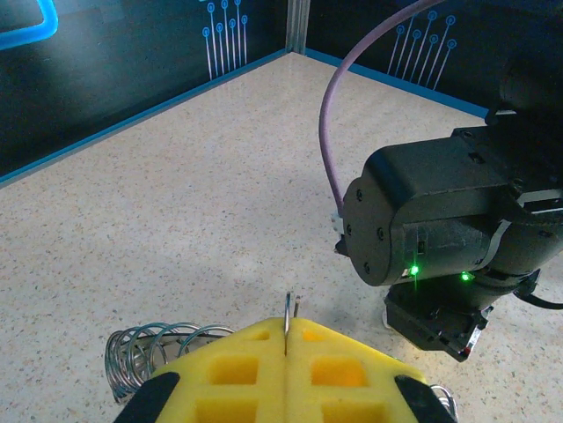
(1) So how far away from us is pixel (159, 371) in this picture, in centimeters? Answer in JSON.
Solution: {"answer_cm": 6.5}
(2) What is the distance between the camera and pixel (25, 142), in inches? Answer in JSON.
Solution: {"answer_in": 19.3}
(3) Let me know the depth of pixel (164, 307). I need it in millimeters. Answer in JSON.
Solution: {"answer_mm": 344}
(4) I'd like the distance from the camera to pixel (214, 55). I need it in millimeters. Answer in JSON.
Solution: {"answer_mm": 697}
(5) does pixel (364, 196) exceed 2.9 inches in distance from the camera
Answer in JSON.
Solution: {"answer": true}
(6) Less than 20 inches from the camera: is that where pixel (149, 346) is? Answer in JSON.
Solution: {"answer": true}
